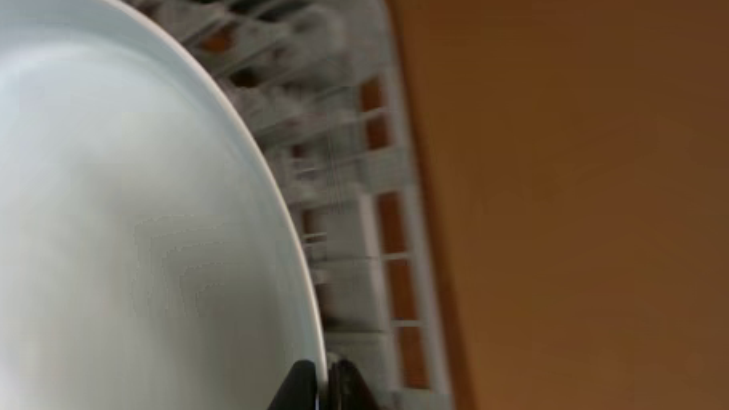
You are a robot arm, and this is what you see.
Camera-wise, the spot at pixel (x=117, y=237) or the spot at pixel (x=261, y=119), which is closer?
I'd say the spot at pixel (x=117, y=237).
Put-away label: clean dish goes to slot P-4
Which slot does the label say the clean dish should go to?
The clean dish should go to slot P-4.
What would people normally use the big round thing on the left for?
Serving or holding food
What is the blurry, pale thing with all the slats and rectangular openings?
A rack or slatted basket
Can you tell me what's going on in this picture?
A dark gripper at the bottom edge is at the rim of a large white dish that fills the left side. Behind it is a pale slatted rack, out of focus, and a plain orange-brown surface takes up the right side.
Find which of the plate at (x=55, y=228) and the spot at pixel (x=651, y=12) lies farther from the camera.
My answer is the spot at pixel (x=651, y=12).
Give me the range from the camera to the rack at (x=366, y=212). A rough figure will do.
Close to 43 cm.
